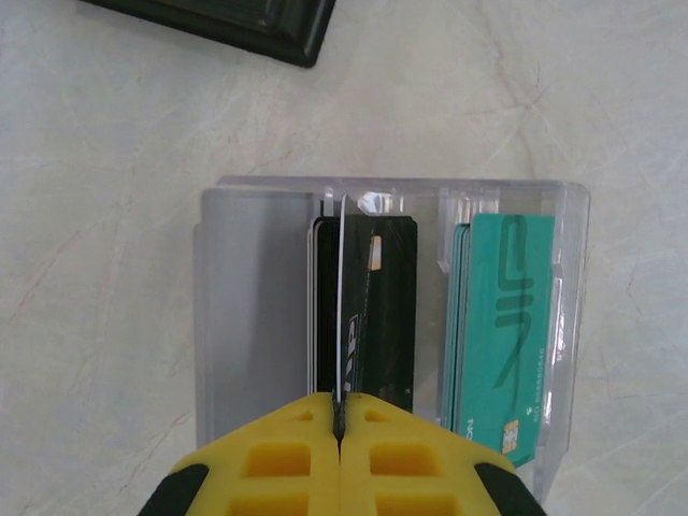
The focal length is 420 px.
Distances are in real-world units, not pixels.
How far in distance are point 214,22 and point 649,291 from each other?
0.195m

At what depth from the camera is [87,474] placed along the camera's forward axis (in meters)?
0.238

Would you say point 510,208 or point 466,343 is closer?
point 466,343

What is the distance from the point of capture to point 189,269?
0.676 feet

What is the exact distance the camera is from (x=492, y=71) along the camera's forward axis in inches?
6.33

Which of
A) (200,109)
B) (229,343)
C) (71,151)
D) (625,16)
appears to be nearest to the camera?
(229,343)

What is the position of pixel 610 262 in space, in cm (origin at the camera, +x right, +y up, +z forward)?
(10.2, -0.1, 15.6)

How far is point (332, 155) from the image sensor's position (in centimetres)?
18.1

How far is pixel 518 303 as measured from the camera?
0.136 meters

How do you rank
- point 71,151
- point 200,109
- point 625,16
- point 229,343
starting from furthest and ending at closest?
point 71,151
point 200,109
point 625,16
point 229,343

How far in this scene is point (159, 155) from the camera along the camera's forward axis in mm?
204

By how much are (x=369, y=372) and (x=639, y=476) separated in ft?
0.389

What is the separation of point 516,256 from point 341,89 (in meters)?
0.100

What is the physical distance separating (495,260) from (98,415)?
8.85 inches

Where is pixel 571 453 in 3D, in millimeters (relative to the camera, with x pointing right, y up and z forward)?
(93, -77, 167)

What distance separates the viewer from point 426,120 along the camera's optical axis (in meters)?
0.169

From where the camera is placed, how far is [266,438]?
0.070 meters

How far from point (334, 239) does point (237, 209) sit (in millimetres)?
30

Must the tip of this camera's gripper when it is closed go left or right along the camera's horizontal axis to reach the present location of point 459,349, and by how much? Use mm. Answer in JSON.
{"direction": "right", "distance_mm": 36}

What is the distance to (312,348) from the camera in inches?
4.83

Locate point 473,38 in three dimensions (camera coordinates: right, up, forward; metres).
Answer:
(0.052, 0.085, 0.161)

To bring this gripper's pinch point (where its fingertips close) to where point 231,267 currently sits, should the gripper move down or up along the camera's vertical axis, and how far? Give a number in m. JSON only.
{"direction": "up", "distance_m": 0.033}

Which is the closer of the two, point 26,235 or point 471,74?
point 471,74

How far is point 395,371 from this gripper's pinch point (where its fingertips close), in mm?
60

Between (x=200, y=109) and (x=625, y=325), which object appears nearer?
(x=625, y=325)

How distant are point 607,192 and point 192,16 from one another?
0.174 metres

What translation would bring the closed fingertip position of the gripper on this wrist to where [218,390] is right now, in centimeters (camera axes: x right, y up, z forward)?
(-3.6, -0.4, 3.3)
